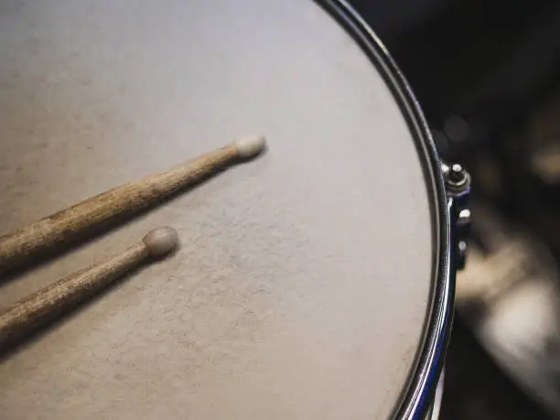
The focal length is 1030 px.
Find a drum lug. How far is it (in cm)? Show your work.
Position in the image: (458, 209)
Opposite edges: (455, 164), (462, 267)
Span in pixels = √((462 - 455)² + (267 - 164)²) = 103 px
Real span ≈ 4.1 cm
Distance from the camera = focal length · real span / span in pixels = 1030 · 4.1 / 103 = 41.0 cm
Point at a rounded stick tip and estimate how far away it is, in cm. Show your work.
Position in the image: (161, 241)
Opposite edges: (145, 246), (177, 234)
Span in pixels = √((177 - 145)² + (246 - 234)²) = 34 px
Real span ≈ 1.2 cm
Distance from the camera = focal length · real span / span in pixels = 1030 · 1.2 / 34 = 36.4 cm
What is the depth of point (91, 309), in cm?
35.8
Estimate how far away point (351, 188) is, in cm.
39.0
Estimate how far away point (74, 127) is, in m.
0.39
